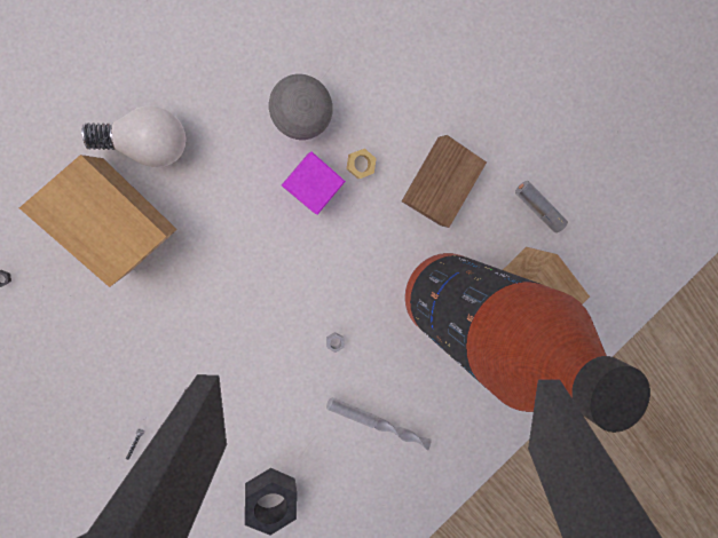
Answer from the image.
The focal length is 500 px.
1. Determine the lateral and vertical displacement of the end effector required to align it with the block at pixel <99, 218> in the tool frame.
16.7 centimeters left, 0.7 centimeters up
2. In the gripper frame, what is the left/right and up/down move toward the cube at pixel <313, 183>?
4.7 centimeters left, 1.7 centimeters up
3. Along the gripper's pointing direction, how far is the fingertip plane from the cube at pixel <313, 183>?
roughly 22.6 centimeters
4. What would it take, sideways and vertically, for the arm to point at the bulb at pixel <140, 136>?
14.6 centimeters left, 5.1 centimeters up
